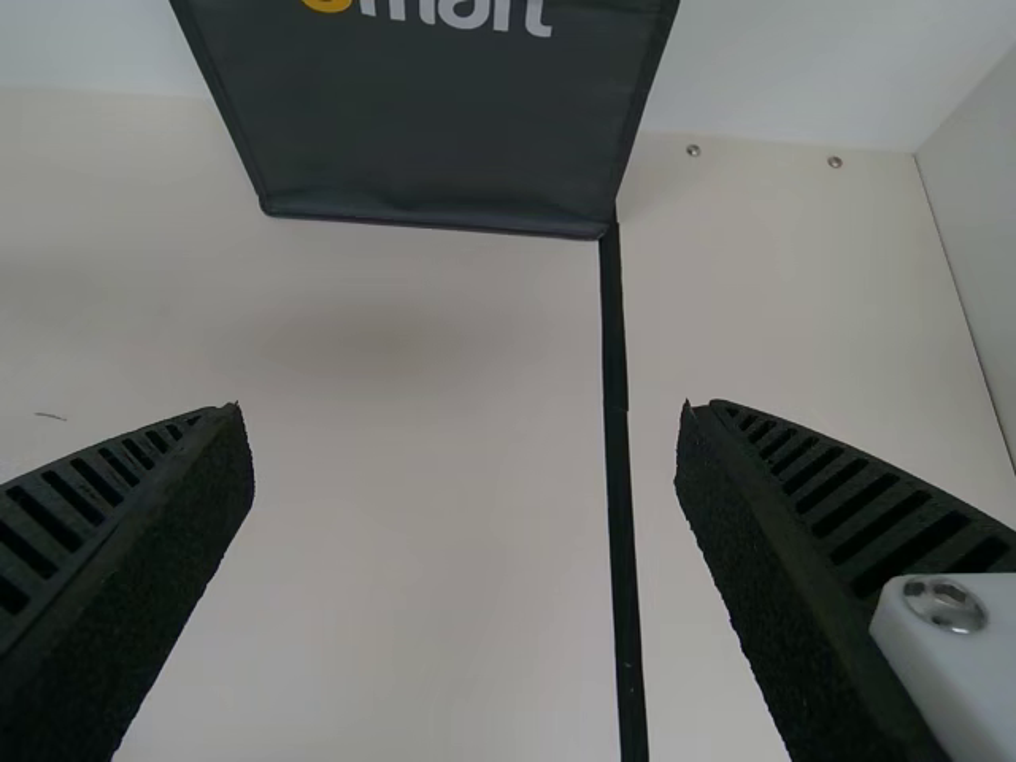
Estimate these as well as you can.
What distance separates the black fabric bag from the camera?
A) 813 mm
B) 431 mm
B
